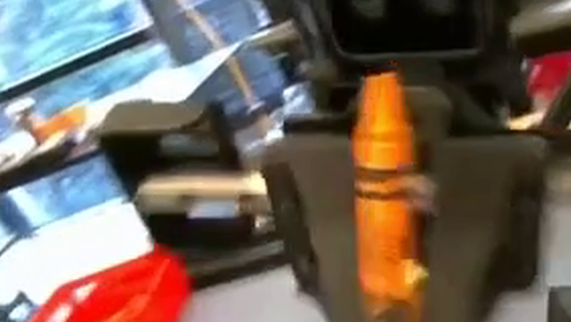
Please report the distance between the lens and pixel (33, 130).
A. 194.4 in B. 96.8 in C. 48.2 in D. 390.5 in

B

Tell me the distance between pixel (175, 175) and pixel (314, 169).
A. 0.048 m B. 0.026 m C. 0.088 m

A

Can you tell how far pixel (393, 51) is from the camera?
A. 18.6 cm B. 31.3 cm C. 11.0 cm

A

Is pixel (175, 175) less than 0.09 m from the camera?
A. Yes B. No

B

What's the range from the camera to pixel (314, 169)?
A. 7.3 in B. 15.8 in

A

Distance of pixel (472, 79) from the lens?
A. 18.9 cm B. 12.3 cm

A

